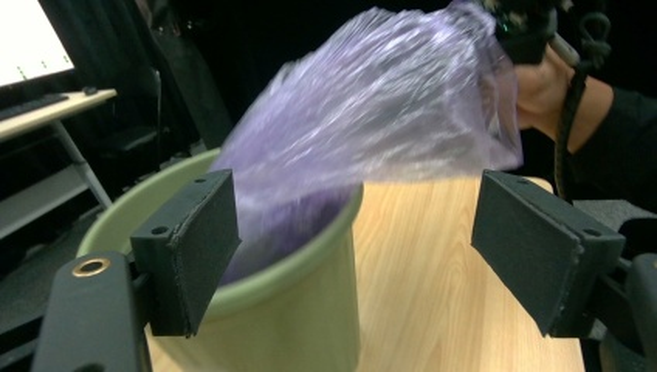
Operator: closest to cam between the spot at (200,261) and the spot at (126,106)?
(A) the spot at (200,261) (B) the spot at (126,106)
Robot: A
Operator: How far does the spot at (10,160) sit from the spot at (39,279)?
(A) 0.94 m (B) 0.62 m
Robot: B
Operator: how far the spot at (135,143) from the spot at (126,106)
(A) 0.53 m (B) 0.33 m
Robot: A
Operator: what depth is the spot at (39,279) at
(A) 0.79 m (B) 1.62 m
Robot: B
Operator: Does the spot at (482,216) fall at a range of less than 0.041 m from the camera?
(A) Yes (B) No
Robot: B
